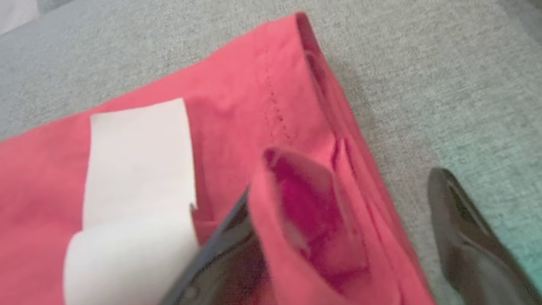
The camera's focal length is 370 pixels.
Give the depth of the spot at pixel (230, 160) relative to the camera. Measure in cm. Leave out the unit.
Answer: 10.8
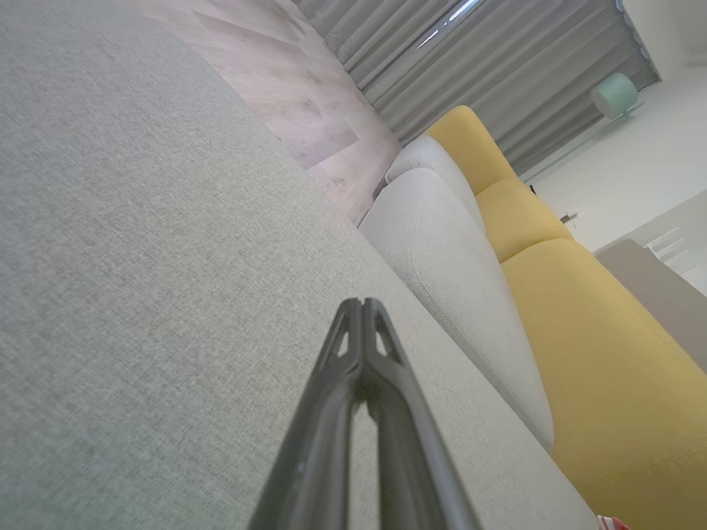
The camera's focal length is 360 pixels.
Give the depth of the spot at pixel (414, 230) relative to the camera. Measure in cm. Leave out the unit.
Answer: 79.4
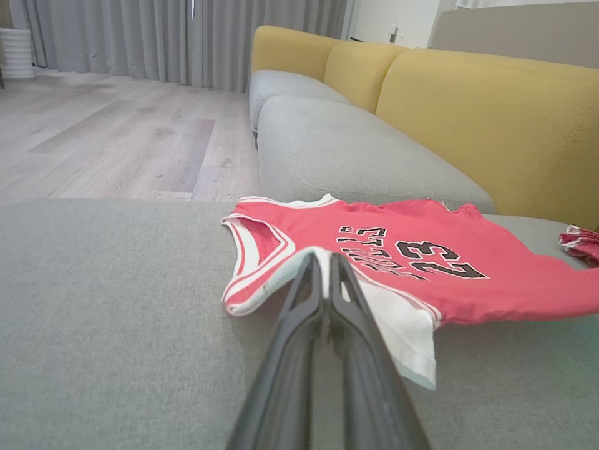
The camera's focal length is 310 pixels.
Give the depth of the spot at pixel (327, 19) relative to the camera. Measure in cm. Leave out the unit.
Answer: 322.2
